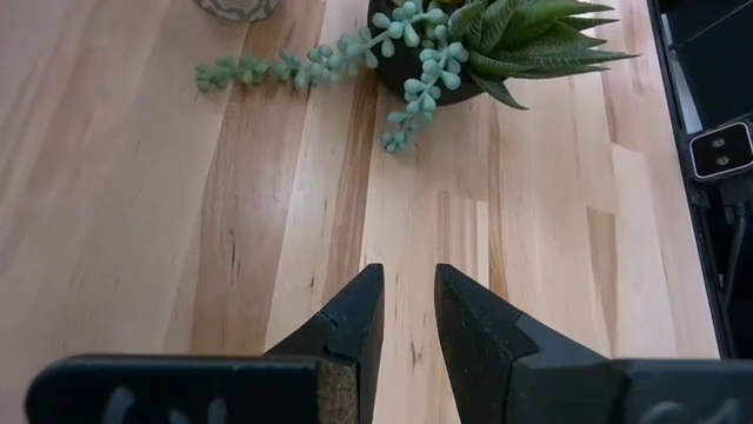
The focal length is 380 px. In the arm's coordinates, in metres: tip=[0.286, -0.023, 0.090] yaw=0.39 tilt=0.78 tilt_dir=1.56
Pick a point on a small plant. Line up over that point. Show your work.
Small plant: pixel (472, 42)
Going straight down, the gripper lands at: (329, 317)
Gap right in the picture ≈ 0.050 m
Gap up in the picture ≈ 0.129 m
Picture right, in the arm's axes = (cos(yaw), sin(yaw)) = (cos(0.39), sin(0.39)) = (0.925, 0.380)
Picture up, in the arm's axes = (-sin(yaw), cos(yaw)) = (-0.380, 0.925)
Move = gap right × picture right + gap up × picture up = 0.050 × (0.925, 0.380) + 0.129 × (-0.380, 0.925) = (-0.003, 0.138) m
Target = tip + move = (0.286, -0.023) + (-0.003, 0.138) = (0.283, 0.115) m
Length of the move = √((-0.003)² + 0.138²) = 0.138 m
Lined up already (within 0.02 m)? 0.138 ≥ 0.02, so no
